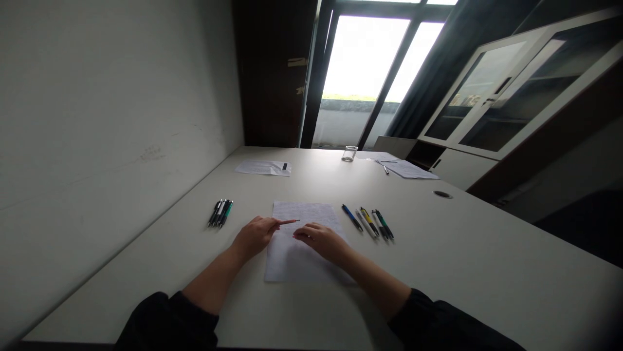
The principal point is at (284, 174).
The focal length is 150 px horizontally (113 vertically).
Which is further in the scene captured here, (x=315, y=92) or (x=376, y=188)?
(x=315, y=92)

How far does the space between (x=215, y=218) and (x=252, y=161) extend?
1.735 ft

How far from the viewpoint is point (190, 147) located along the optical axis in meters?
0.589

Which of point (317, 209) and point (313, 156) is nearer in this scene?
point (317, 209)

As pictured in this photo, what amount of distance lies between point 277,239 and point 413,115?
2368mm

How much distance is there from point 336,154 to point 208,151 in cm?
82.7

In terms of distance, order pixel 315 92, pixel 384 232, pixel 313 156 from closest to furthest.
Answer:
pixel 384 232
pixel 313 156
pixel 315 92

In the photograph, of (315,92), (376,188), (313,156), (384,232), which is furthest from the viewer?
(315,92)

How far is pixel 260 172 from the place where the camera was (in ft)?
2.529

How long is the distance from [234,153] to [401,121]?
80.86 inches

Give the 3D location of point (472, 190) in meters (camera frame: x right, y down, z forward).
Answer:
(1.663, 0.184, 1.342)

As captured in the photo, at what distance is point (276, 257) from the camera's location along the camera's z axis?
0.353 metres

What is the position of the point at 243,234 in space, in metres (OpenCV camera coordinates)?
(-0.095, 0.180, 0.347)

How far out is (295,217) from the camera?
1.595 ft

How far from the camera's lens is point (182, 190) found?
56.3 cm

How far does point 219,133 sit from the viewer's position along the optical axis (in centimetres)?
83.4

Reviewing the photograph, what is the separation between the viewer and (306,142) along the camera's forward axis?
86.16 inches

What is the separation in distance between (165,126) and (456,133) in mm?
2241

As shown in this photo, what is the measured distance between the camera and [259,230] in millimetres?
346

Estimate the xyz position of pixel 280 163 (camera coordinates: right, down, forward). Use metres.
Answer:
(-0.023, -0.086, 0.887)

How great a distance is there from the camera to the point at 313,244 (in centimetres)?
34.8

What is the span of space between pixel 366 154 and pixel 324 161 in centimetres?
38.7

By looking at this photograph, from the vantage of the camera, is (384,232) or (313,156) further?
(313,156)
